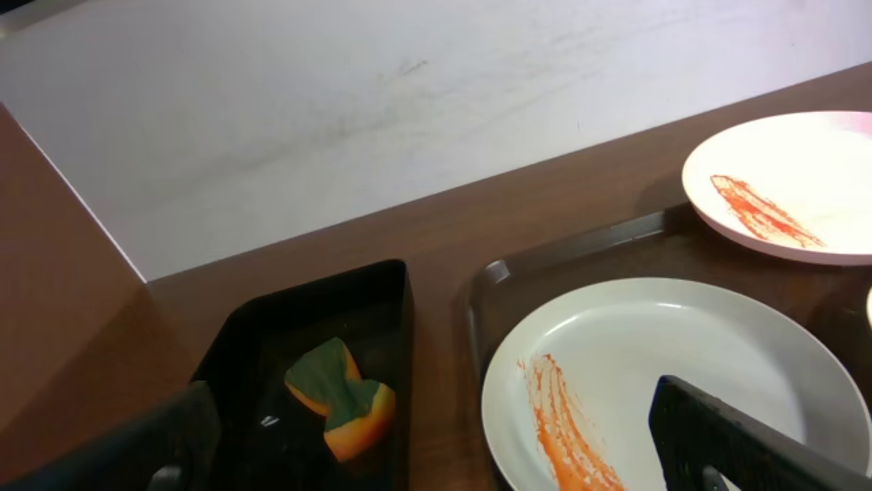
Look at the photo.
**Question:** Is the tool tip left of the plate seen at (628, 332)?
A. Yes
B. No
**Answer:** A

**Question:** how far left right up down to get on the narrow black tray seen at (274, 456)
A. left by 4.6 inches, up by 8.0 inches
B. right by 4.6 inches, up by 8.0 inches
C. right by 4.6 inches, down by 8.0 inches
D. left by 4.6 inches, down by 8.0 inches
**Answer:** D

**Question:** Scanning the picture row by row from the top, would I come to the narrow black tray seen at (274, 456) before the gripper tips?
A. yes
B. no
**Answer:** B

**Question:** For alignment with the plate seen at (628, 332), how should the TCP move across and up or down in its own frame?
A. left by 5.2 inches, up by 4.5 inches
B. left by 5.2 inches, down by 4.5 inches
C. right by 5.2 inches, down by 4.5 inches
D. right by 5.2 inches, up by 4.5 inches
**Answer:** C

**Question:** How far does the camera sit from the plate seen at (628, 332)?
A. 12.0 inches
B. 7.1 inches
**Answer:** A

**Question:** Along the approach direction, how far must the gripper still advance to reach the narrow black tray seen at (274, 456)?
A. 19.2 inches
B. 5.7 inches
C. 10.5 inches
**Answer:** B

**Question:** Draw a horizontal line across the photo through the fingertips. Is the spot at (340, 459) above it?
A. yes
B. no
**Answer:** B

